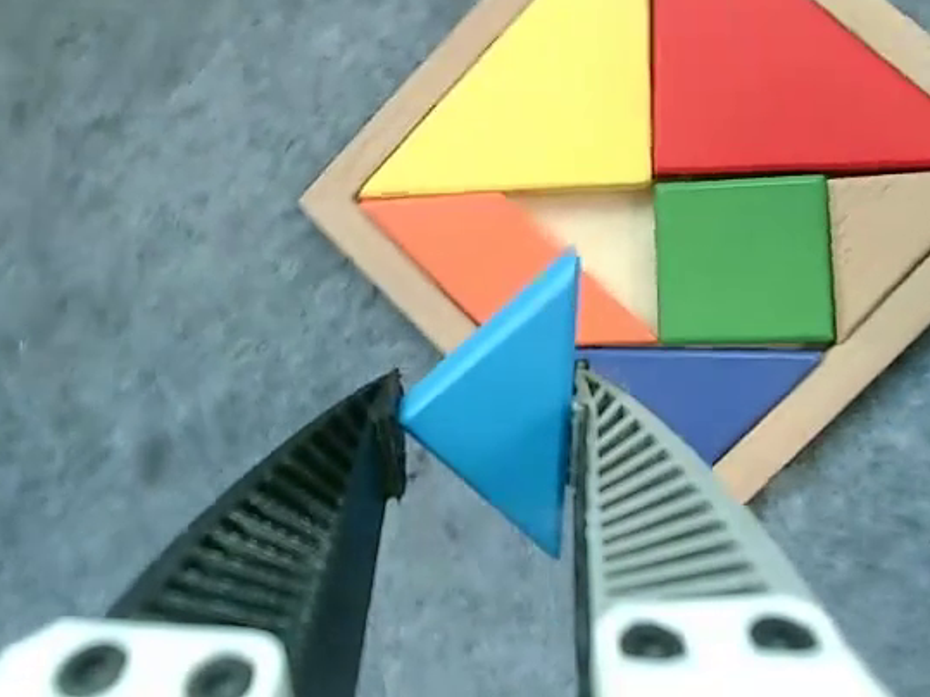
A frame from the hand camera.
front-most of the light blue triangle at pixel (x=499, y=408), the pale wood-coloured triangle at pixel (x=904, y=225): The light blue triangle.
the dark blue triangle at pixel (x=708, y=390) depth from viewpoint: 16.3 centimetres.
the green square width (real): 3.4 centimetres.
